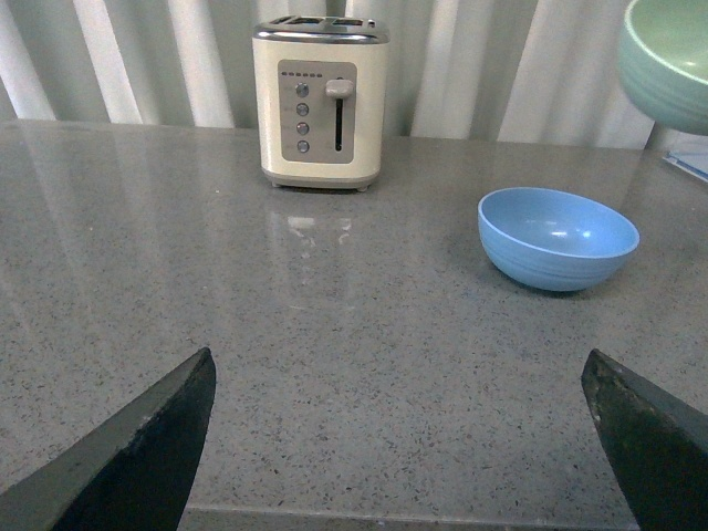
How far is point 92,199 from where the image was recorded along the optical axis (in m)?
0.530

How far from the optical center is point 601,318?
0.360 meters

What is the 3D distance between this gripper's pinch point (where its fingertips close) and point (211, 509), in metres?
0.171

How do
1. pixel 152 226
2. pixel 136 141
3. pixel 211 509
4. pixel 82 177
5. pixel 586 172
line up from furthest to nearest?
pixel 136 141, pixel 586 172, pixel 82 177, pixel 152 226, pixel 211 509

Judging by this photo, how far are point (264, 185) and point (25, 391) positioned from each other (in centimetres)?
37.0

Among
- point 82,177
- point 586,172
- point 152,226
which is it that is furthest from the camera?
point 586,172

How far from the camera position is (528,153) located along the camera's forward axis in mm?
753

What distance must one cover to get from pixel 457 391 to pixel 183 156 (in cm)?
56.7

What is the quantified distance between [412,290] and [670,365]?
0.650 ft

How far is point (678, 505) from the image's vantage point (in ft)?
0.247

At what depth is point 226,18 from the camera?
0.708 m

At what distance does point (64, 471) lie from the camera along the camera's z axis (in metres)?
0.063

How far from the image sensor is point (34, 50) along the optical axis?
0.743 metres

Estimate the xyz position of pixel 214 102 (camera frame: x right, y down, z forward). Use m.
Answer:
(-0.245, -0.298, 0.772)

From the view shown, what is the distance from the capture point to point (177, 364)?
301mm

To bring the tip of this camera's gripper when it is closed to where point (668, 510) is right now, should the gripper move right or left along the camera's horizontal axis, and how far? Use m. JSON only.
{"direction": "right", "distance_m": 0.047}

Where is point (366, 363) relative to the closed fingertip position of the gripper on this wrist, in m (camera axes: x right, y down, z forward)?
(0.000, 0.042, 0.206)

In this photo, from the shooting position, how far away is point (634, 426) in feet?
0.276

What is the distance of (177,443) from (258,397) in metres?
0.203

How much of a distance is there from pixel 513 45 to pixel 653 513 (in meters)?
0.790

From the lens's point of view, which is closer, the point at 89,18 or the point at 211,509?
the point at 211,509

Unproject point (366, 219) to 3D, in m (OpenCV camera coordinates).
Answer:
(0.015, -0.060, 0.503)

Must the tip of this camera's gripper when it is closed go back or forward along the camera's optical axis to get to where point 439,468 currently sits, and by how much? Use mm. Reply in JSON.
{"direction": "forward", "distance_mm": 139}

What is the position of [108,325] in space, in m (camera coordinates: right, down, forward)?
(-0.185, 0.041, 0.332)

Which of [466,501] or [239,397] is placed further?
[239,397]

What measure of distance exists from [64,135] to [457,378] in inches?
31.00

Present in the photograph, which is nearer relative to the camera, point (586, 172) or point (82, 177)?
point (82, 177)
